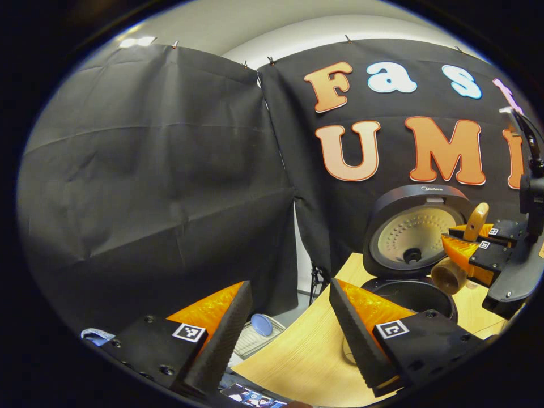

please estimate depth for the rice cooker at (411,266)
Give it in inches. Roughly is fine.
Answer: 12
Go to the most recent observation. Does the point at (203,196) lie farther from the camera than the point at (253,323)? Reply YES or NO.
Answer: NO.
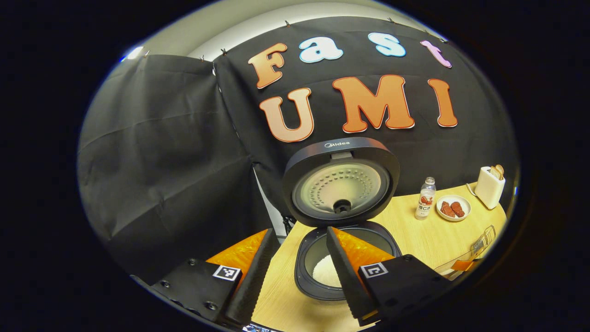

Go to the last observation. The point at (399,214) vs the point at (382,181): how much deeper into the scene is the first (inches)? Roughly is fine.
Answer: 9
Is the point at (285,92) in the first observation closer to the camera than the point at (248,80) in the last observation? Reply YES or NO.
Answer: NO.
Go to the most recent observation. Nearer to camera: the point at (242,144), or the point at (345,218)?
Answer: point at (345,218)
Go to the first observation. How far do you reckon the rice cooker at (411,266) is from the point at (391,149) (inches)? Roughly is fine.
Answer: 23
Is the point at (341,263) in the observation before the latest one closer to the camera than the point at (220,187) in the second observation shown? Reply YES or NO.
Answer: NO.
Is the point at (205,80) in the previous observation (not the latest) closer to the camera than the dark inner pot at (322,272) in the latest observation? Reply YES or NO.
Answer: NO.
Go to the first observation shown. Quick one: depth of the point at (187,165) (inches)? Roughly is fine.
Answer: 23
